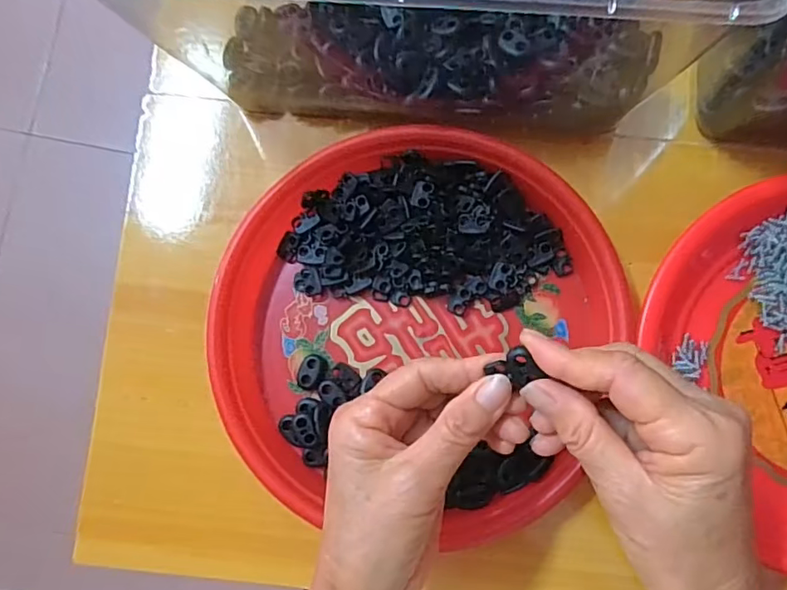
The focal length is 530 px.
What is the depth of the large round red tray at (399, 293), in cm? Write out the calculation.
Endpoints: (206, 339), (635, 339)
Actual span ≈ 25.7 cm
Span in pixels = 635 - 206 = 429 px
Depth = focal length × actual span / span in pixels = 530 × 25.7 / 429 = 31.8 cm
